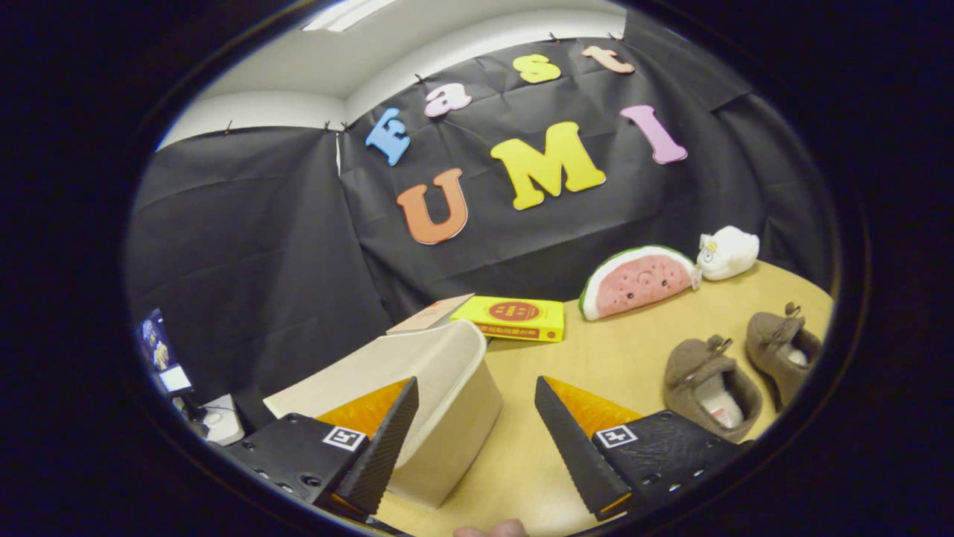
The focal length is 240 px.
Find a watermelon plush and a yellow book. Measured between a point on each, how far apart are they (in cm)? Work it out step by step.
Watermelon plush: pixel (647, 273), depth ≈ 46.6 cm
Yellow book: pixel (508, 318), depth ≈ 54.3 cm
Difference in the image plane ≈ 34.4 cm
Depth difference = 54.3 − 46.6 = 7.7 cm
Straight-line distance = √(difference in the image plane² + depth difference²) = √(34.4² + 7.7²) = 35.3 cm
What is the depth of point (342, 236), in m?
1.019
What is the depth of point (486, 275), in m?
0.956
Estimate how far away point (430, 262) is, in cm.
103.0
